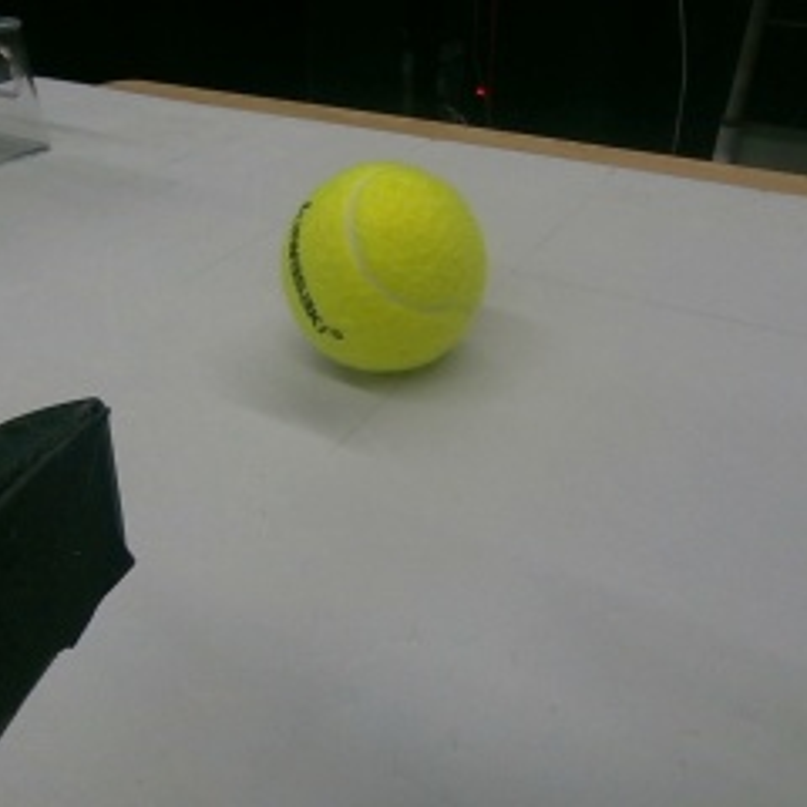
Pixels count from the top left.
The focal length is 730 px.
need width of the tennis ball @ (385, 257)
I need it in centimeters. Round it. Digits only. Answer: 6
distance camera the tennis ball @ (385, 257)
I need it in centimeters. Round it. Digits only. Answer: 21
